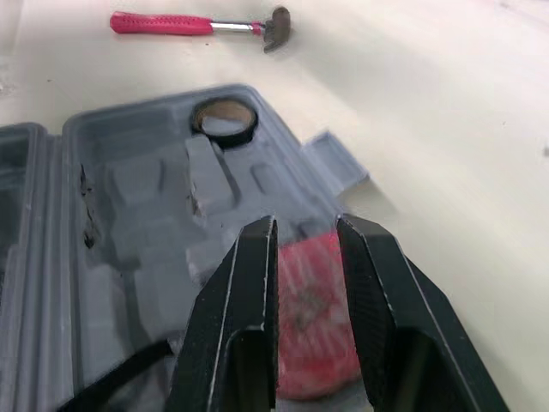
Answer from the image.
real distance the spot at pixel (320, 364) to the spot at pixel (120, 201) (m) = 0.123
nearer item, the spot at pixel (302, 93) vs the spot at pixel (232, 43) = spot at pixel (302, 93)
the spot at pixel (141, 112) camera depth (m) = 0.207
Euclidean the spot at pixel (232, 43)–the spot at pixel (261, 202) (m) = 0.207
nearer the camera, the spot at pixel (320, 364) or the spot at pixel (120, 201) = spot at pixel (320, 364)
